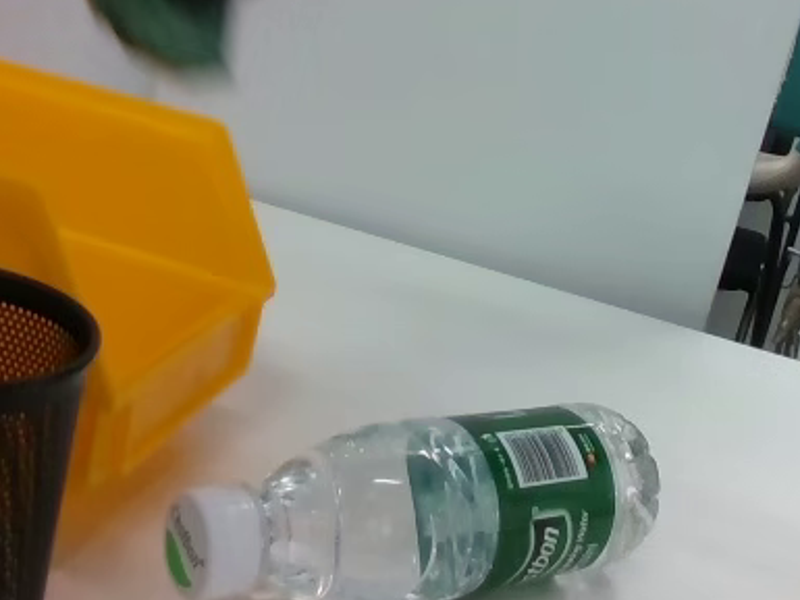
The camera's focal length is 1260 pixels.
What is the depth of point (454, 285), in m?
0.770
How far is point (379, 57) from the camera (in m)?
0.831
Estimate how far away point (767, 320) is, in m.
2.200
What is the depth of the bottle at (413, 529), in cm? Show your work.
Actual size ≈ 5.7 cm
Opposite edges: (402, 423), (421, 598)
Size in the image = √((421 - 402)² + (598 - 423)²) = 176 px
Depth = focal length · actual size / size in the image = 1260 · 5.7 / 176 = 40.8 cm
